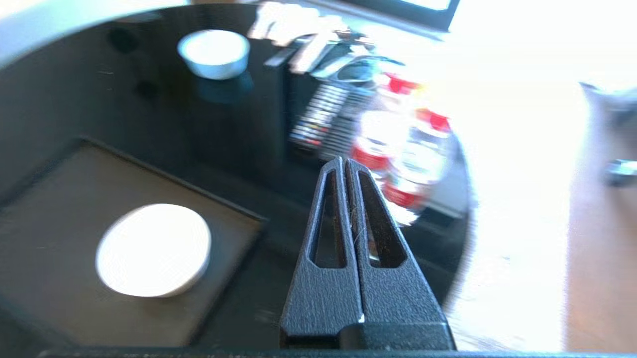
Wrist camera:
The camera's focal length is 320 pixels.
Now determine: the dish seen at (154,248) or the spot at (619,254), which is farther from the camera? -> the spot at (619,254)
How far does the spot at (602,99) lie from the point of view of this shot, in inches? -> 55.3 in
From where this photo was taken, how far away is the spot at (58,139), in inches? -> 22.1 in
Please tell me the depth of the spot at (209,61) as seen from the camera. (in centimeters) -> 67.0 cm
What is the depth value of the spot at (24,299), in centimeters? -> 40.2 cm
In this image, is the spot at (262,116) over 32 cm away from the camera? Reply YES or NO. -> YES
